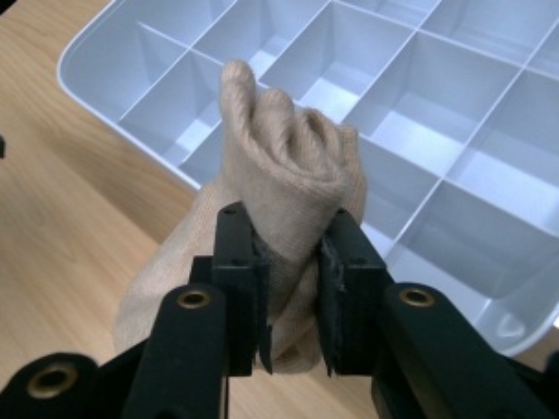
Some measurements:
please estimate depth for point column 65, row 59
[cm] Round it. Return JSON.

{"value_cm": 26}

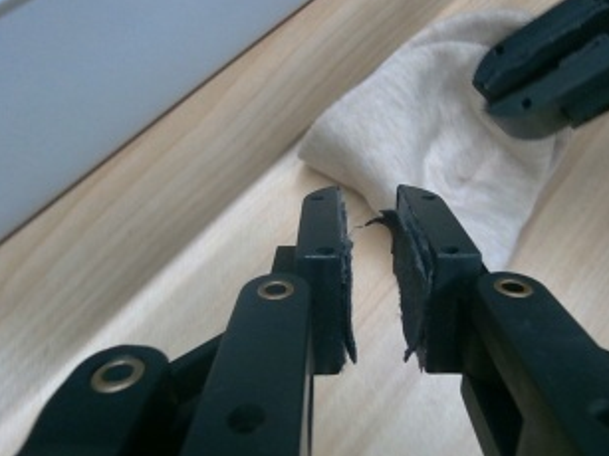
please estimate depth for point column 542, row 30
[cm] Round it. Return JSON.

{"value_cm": 12}

